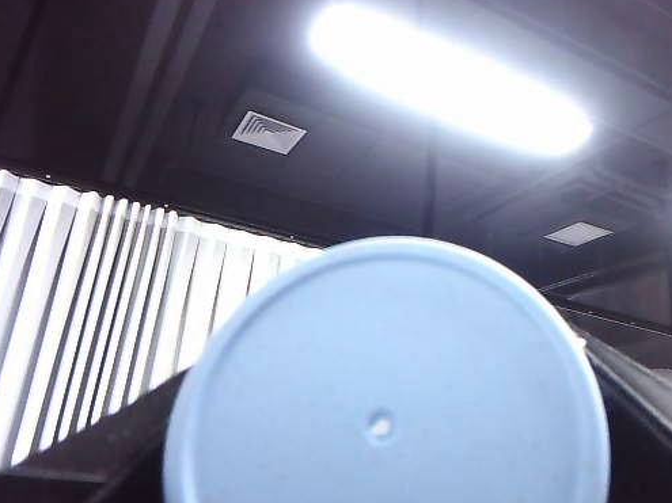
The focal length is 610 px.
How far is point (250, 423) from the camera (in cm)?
9.6
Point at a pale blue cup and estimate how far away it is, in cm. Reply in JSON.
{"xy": [386, 400], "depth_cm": 9.9}
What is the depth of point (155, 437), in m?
0.098
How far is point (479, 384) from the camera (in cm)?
10.0
